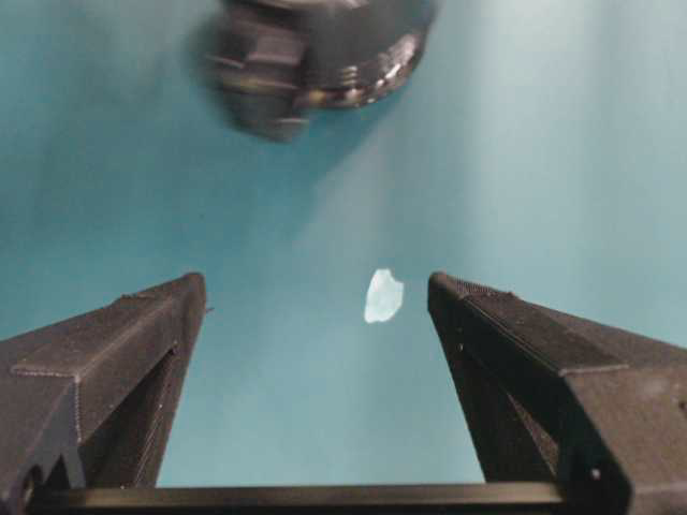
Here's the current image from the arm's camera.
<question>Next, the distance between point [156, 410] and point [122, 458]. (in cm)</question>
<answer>1.1</answer>
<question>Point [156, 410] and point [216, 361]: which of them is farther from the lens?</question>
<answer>point [216, 361]</answer>
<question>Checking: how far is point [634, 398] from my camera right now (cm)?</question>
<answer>9.2</answer>
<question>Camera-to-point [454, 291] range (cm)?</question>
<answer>14.6</answer>
